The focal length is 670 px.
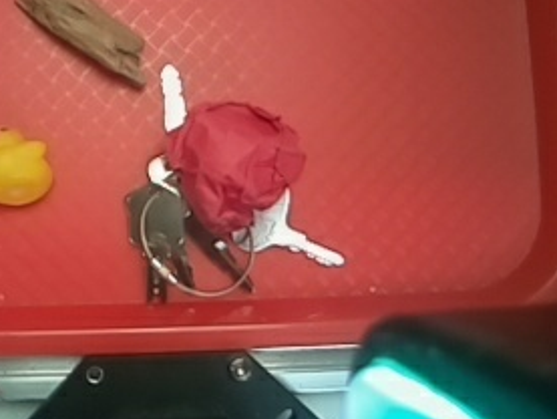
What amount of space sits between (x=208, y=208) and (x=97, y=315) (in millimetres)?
66

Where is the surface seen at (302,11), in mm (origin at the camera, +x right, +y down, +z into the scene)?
(12, -89, 304)

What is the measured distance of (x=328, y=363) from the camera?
307 millimetres

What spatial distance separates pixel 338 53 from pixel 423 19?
4.3 cm

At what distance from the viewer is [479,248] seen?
325 millimetres

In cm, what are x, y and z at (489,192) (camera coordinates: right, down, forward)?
(9.5, -0.8, 32.6)

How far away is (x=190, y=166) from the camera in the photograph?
0.848ft

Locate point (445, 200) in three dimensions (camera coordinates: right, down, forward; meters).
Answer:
(0.074, -0.004, 0.321)

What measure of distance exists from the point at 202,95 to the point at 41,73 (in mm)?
71

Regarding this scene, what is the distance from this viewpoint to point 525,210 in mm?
331

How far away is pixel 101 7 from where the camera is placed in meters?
0.27

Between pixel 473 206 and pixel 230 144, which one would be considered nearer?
pixel 230 144

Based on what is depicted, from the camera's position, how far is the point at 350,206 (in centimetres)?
30.9

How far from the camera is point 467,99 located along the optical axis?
324 millimetres

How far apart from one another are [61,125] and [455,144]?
6.97 inches

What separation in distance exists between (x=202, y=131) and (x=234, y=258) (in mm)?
61

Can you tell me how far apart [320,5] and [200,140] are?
9.5cm

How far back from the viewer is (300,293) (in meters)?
0.30

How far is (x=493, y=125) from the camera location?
1.073 feet

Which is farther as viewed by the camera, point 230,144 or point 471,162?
point 471,162
